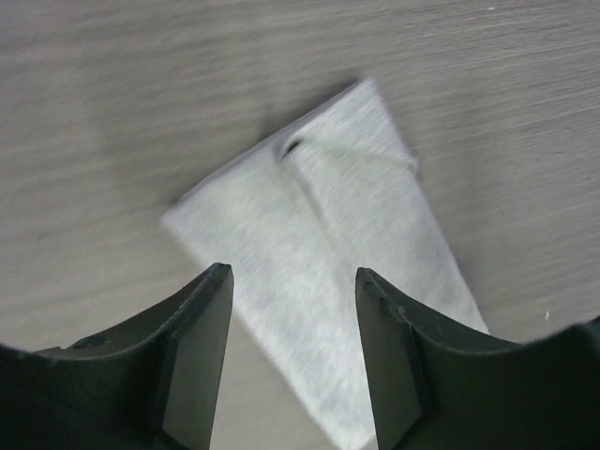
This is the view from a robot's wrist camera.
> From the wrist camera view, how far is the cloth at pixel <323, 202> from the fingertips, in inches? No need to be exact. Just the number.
5
